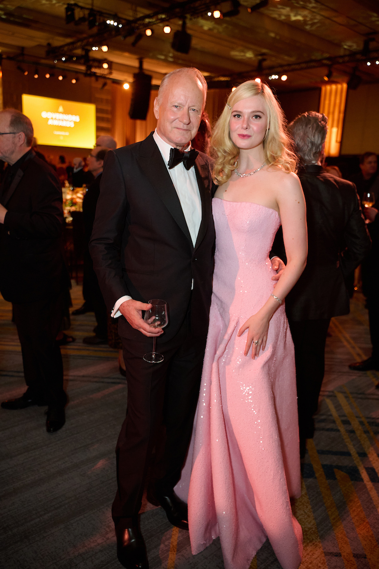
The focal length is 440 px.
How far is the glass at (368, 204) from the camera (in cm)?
305.0
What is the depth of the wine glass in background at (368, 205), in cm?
305.0
